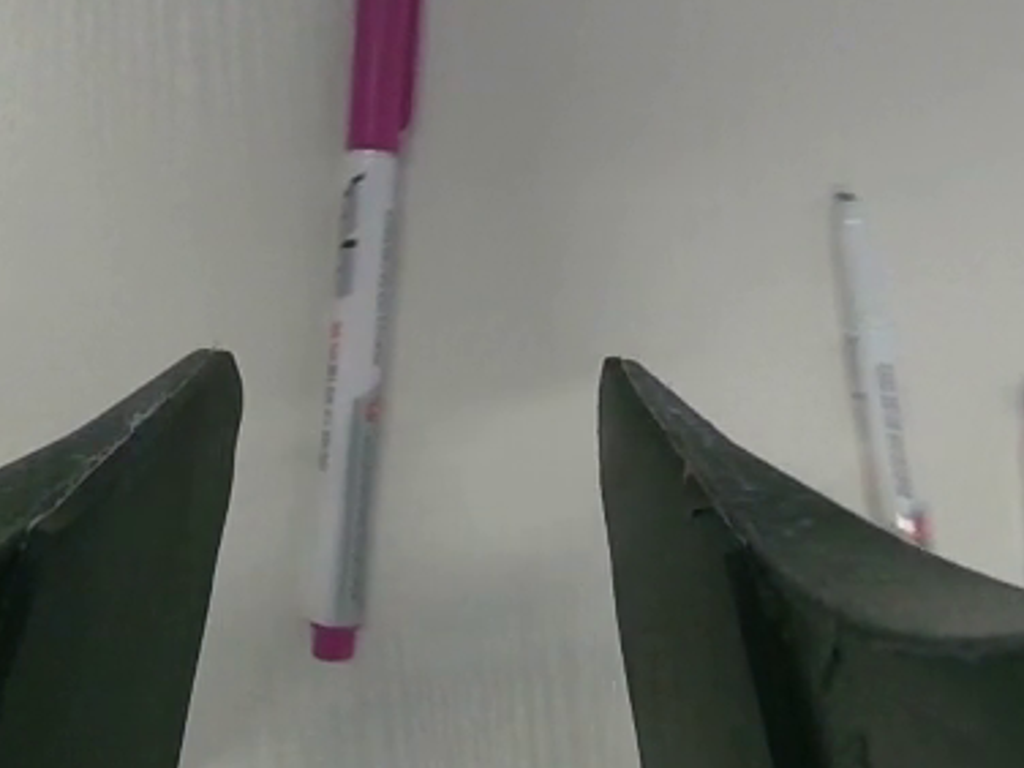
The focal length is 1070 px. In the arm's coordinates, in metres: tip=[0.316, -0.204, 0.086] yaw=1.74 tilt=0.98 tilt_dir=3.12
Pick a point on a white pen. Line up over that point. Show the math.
White pen: pixel (894, 502)
Spot straight below the gripper: (379, 373)
Error right in the image: about 0.123 m
Error up in the image: about -0.030 m
Image right, in the arm's axes = (cos(yaw), sin(yaw)) = (cos(1.74), sin(1.74)) = (-0.168, 0.986)
Image up, in the arm's axes = (-sin(yaw), cos(yaw)) = (-0.986, -0.168)
Move = error right * image right + error up * image up = 0.123 * (-0.168, 0.986) + (-0.030) * (-0.986, -0.168) = (0.009, 0.126) m
New position = tip + move = (0.316, -0.204) + (0.009, 0.126) = (0.325, -0.078) m
Length of the move = sqrt(0.009^2 + 0.126^2) = 0.126 m
Already lined up (within 0.02 m)? 0.126 >= 0.02, so no
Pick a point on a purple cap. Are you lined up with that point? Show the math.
Purple cap: pixel (388, 1)
Spot straight below the gripper: (379, 373)
Error right in the image: about 0.000 m
Error up in the image: about 0.074 m
Image right, in the arm's axes = (cos(yaw), sin(yaw)) = (cos(1.74), sin(1.74)) = (-0.168, 0.986)
Image up, in the arm's axes = (-sin(yaw), cos(yaw)) = (-0.986, -0.168)
Move = error right * image right + error up * image up = 0.000 * (-0.168, 0.986) + 0.074 * (-0.986, -0.168) = (-0.073, -0.012) m
New position = tip + move = (0.316, -0.204) + (-0.073, -0.012) = (0.243, -0.216) m
Length of the move = sqrt((-0.073)^2 + (-0.012)^2) = 0.074 m
Lined up (within 0.02 m)? 0.074 >= 0.02, so no
